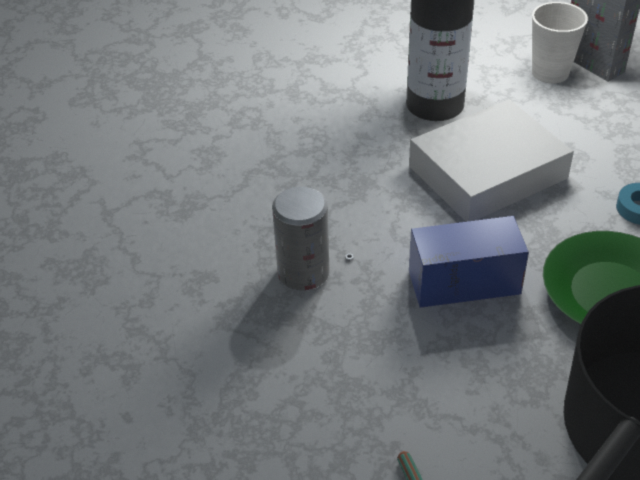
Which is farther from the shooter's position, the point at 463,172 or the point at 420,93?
the point at 420,93

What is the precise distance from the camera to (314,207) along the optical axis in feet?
3.81

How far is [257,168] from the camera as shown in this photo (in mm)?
1401

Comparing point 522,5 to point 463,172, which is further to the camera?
point 522,5

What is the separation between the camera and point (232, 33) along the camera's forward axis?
5.401ft

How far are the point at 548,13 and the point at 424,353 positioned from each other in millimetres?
636

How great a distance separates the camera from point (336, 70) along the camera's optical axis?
1.56m

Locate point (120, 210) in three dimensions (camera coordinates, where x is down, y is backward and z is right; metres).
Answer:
(-0.040, -1.346, -0.271)

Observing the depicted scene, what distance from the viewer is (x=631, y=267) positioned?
1242 millimetres

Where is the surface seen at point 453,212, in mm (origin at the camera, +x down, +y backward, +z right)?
(-37, -1327, 179)

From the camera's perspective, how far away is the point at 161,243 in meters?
1.30

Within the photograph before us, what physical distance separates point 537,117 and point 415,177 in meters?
0.23

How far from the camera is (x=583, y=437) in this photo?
103.3cm

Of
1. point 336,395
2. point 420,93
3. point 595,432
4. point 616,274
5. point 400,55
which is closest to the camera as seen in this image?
point 595,432

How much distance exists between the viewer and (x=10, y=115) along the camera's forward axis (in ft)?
4.93

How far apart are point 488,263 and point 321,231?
20.1cm

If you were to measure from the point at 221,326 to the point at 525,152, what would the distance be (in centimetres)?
47.6
